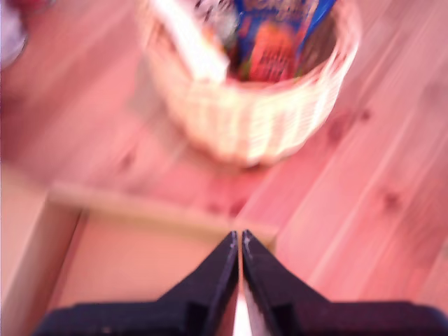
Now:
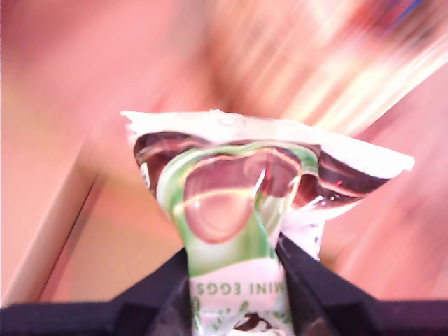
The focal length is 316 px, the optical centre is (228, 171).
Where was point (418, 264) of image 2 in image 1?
[419, 253]
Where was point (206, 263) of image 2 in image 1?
moved
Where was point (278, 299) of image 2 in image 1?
moved
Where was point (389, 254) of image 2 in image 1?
[382, 245]
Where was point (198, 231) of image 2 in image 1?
moved
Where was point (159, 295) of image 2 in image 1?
on the gripper
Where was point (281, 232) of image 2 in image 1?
moved
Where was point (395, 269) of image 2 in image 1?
[390, 261]
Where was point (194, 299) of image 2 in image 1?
moved
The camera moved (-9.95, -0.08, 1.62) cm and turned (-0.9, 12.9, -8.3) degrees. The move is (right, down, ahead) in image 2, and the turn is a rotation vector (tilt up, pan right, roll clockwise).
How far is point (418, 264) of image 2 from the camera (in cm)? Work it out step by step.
Match in image 1: (419, 253)
Lens distortion: small
With the camera's turn undone = (419, 253) rotated by (0.9, -12.9, 8.3) degrees = (320, 259)
Parallax in x = 320 - 418 = -98 px
Pixels from centre = 320 - 228 = 92 px
Depth = (focal length * move right - pixels from centre * move ahead) / parallax = (316 * (-9.95) - 92 * 1.62) / (-98) = (-3144.2 - 149.04) / (-98) = -3293.24 / (-98) = 33.6 cm
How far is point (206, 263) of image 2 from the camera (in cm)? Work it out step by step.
Match in image 1: it moved, so can't triangulate
Depth ≈ 9.1 cm
